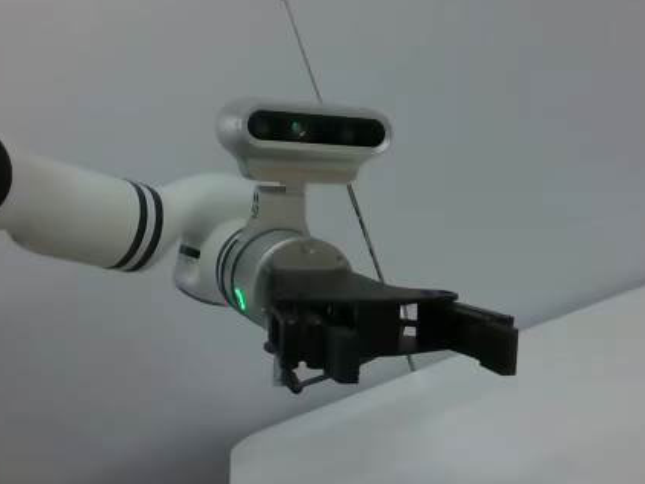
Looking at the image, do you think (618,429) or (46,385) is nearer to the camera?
(618,429)

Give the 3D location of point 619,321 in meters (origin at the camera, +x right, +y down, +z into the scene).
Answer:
(0.271, 0.072, 0.839)

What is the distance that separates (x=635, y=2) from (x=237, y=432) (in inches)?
22.35

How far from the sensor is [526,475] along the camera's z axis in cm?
61.1

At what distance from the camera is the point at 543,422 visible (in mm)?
681

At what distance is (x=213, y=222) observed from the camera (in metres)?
0.60

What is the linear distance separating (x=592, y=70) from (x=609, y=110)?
0.140ft

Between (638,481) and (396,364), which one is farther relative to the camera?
(396,364)

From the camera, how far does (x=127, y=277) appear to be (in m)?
0.87

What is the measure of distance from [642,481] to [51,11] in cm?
60.7

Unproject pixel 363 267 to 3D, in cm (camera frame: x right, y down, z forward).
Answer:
(3.9, 2.5, 89.0)

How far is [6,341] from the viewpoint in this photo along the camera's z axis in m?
0.86

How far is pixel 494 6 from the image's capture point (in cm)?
87.0

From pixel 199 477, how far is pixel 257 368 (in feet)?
0.39

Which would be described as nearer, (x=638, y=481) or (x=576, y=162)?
(x=638, y=481)

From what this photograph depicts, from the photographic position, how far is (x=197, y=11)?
830mm

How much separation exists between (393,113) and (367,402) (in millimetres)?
272

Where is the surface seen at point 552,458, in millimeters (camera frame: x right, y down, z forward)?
(154, 145, 622)

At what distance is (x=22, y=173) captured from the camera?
1.664ft

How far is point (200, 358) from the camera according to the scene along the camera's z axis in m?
0.89

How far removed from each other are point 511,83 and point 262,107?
1.379 feet
